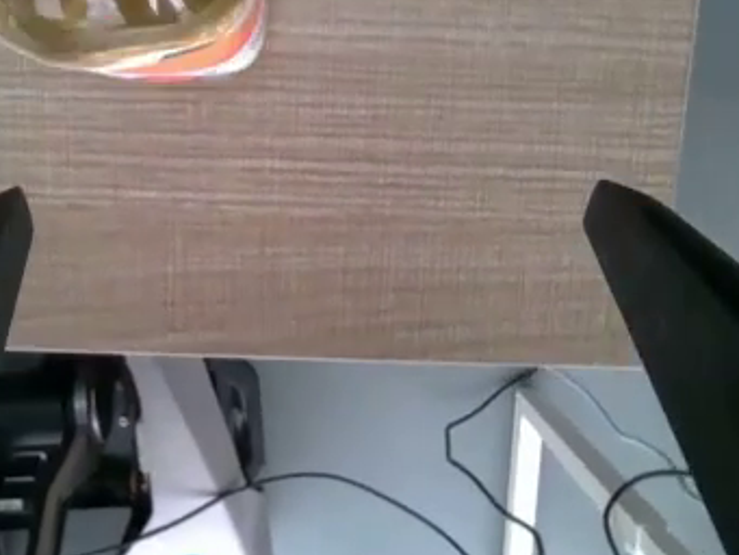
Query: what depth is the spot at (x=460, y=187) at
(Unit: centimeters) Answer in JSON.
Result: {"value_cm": 27.4}
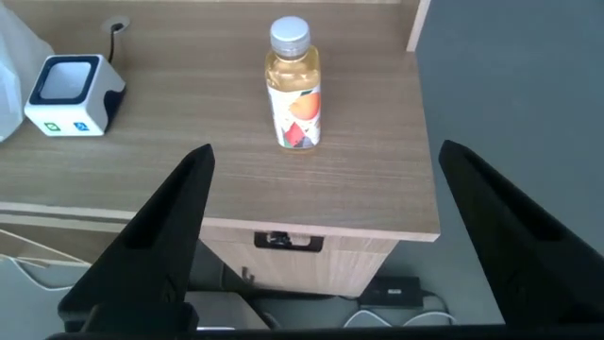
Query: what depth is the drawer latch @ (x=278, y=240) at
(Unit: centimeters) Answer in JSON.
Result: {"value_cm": 44.4}
